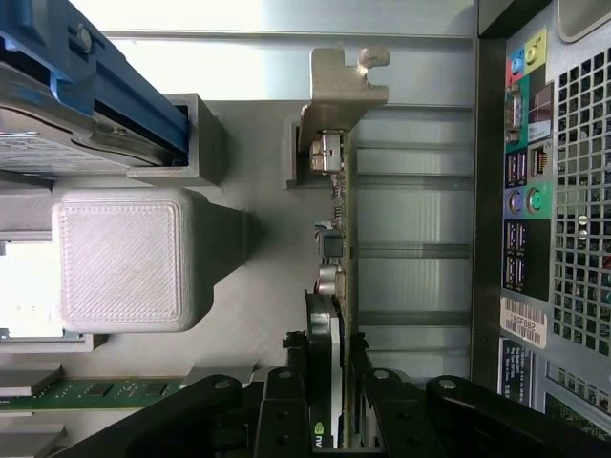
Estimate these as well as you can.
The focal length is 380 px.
camera to the gpu at pixel (336, 239) distance pls
(Unit: cm)

14.4

Check whether the distance from the camera to the surface at (315, 241) exceeds 30 cm. Yes or no?

No

closer to camera: the surface at (157, 239) or the surface at (507, 320)?

surface at (157, 239)

